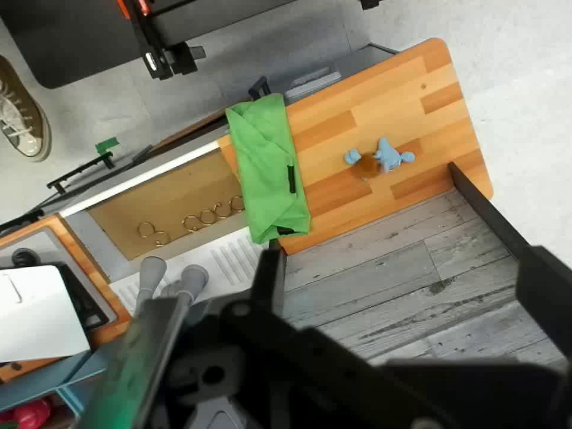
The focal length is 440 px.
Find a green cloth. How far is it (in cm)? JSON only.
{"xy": [266, 166], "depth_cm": 72.3}
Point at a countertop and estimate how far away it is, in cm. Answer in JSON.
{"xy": [391, 114], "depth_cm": 70.5}
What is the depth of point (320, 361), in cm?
8.7
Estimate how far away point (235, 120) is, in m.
0.714
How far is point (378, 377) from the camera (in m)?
0.082
